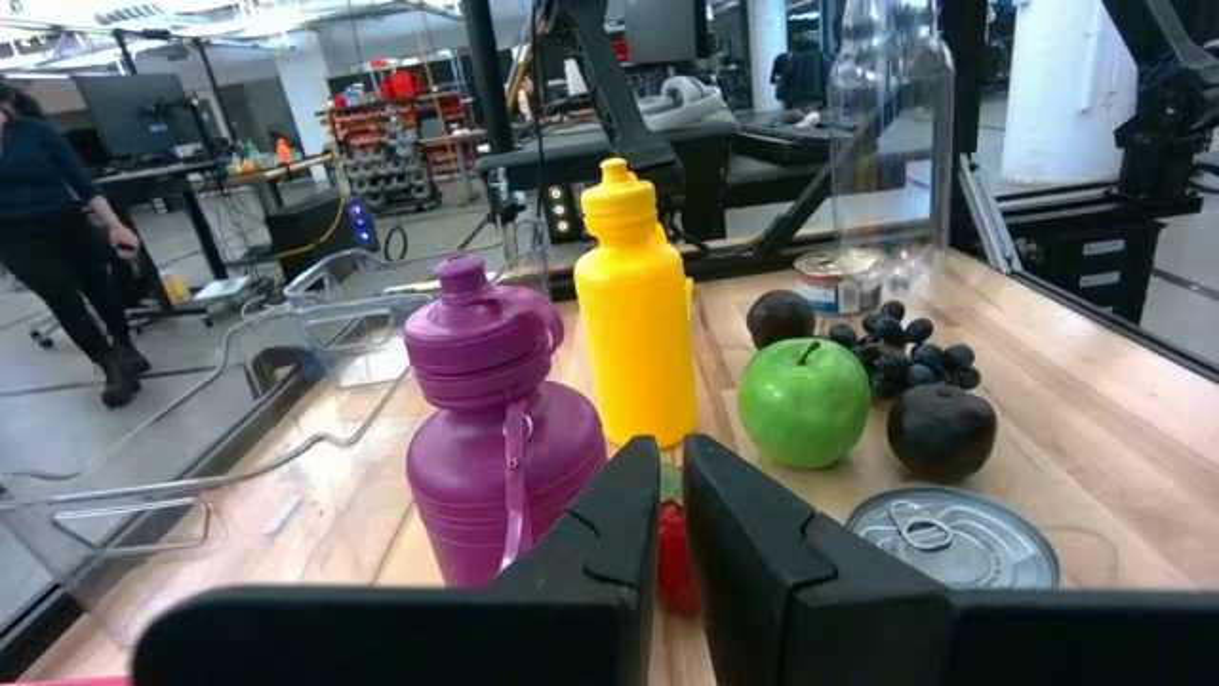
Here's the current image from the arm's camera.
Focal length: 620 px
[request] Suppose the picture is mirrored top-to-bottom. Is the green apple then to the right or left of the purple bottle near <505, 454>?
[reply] right
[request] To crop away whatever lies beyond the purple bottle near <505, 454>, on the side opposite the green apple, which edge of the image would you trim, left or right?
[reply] left
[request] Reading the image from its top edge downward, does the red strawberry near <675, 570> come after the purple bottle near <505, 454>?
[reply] yes
